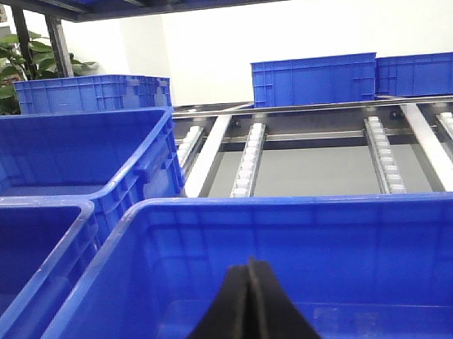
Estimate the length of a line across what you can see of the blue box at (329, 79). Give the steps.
Real span ≈ 40.4 cm
Edge pixels: (253, 86), (375, 76)
Apparent span = √((375 − 253)² + (86 − 76)²) = 122 px
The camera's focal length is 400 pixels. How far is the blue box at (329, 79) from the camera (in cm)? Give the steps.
Depth = focal length × real span ÷ apparent span = 400 × 40.4 ÷ 122 = 132.5 cm
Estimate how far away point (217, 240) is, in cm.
48.1
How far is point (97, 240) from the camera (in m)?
0.482
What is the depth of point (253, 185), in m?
0.828
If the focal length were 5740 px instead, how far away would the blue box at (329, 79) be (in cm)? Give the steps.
Depth = focal length × real span ÷ apparent span = 5740 × 40.4 ÷ 122 = 1900.8 cm
